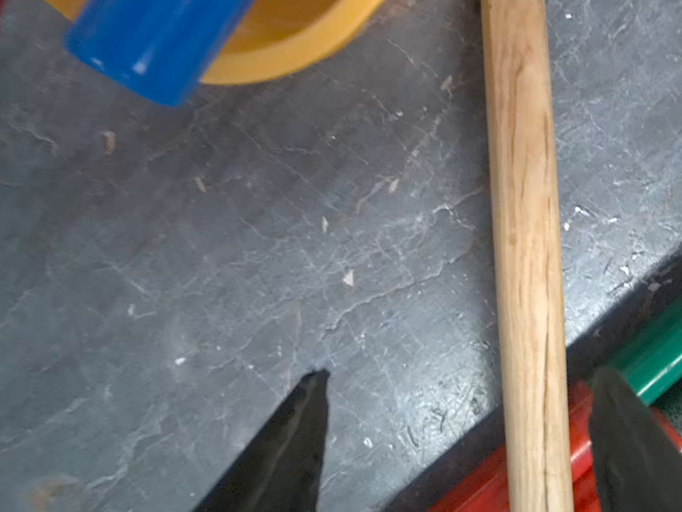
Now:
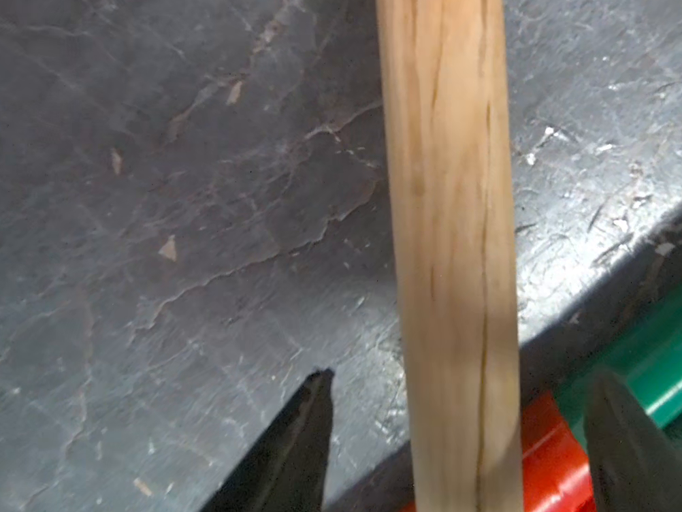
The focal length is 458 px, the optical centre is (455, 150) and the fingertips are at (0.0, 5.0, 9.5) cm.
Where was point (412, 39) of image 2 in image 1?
[511, 164]
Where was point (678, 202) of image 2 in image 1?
[661, 256]
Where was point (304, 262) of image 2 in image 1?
[428, 289]
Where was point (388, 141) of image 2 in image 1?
[495, 216]
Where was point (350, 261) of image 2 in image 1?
[456, 289]
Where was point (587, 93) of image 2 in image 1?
[600, 186]
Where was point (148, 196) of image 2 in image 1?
[340, 245]
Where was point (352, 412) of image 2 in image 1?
[451, 393]
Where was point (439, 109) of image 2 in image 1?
[524, 199]
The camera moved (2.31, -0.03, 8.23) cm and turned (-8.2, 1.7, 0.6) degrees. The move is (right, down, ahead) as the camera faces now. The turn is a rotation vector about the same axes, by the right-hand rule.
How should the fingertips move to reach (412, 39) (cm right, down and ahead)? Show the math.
In image 1: (511, 164)
Lens distortion: small
Without the rotation = (511, 164) rotated by (8.2, -1.7, -0.6) degrees = (497, 98)
Disparity in x = 497 - 412 = 85 px
Pixels from centre = 497 - 455 = 42 px
Depth = (focal length · move right - pixels from centre · move ahead) / disparity = (458 · 2.31 - 42 · 8.23) / 85 = (1057.98 - 345.66) / 85 = 712.32 / 85 = 8.4 cm
Right of the camera = (x - centre x) · depth / focal length = (412 - 455) · 8.4 / 458 = -0.8 cm
Down from the camera = (y - centre y) · depth / focal length = (39 - 150) · 8.4 / 458 = -2.0 cm
Offset = (right, down, depth) - fingertips = (-0.8, -2.0, 8.4) - (0.0, 5.0, 9.5) = (-0.8, -7.0, -1.1) cm
Between the fingers? no
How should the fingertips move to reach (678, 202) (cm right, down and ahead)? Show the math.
In image 1: (661, 256)
Lens distortion: small
Without the rotation = (661, 256) rotated by (8.2, -1.7, -0.6) degrees = (641, 186)
Disparity in x = 641 - 678 = -37 px
Pixels from centre = 641 - 455 = 186 px
Depth = (focal length · move right - pixels from centre · move ahead) / disparity = (458 · 2.31 - 186 · 8.23) / (-37) = (1057.98 - 1530.78) / (-37) = -472.8 / (-37) = 12.8 cm
Right of the camera = (x - centre x) · depth / focal length = (678 - 455) · 12.8 / 458 = 6.2 cm
Down from the camera = (y - centre y) · depth / focal length = (202 - 150) · 12.8 / 458 = 1.5 cm
Offset = (right, down, depth) - fingertips = (6.2, 1.5, 12.8) - (0.0, 5.0, 9.5) = (6.2, -3.5, 3.3) cm
Between the fingers? no
